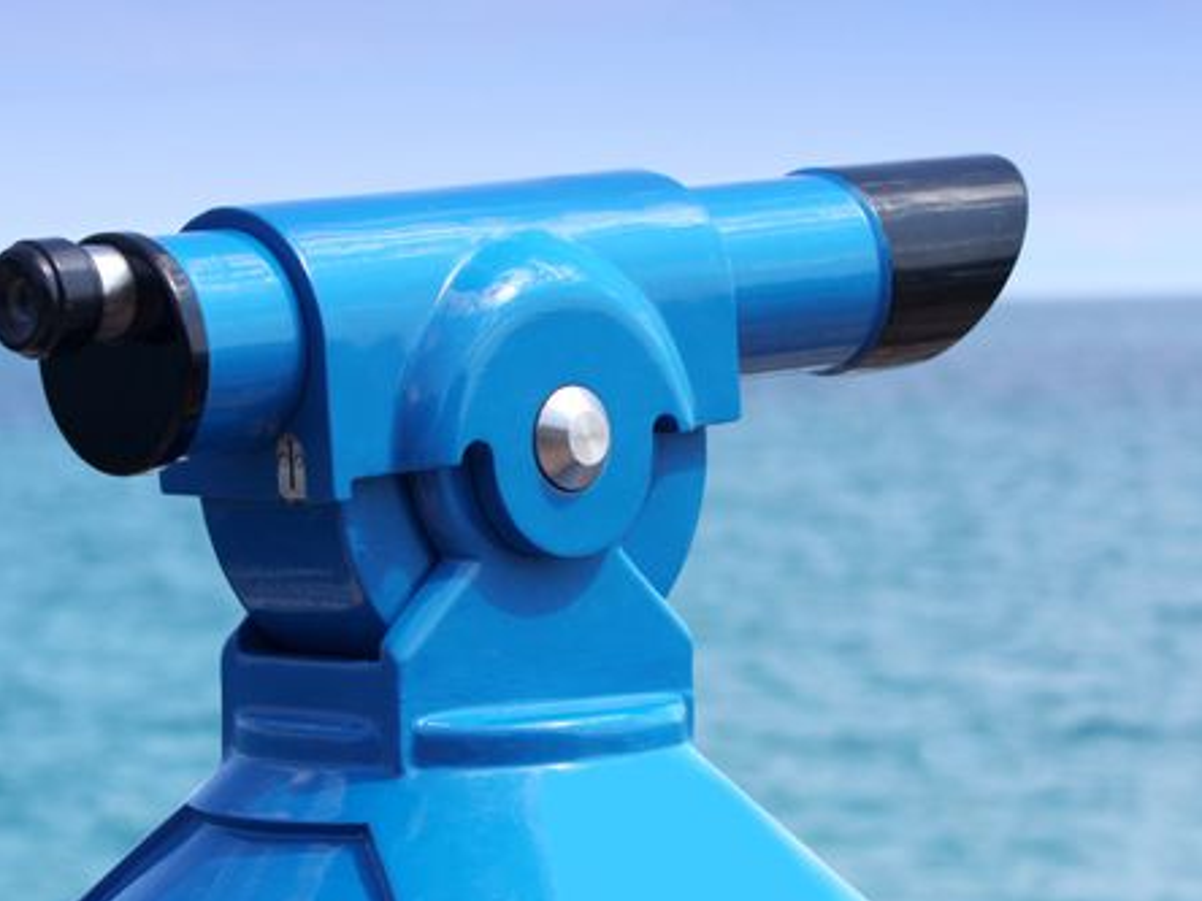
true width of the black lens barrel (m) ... 0.11
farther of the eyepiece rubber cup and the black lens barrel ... black lens barrel
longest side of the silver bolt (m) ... 0.05
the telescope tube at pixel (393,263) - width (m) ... 0.15
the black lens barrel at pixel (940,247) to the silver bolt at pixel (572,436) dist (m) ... 0.35
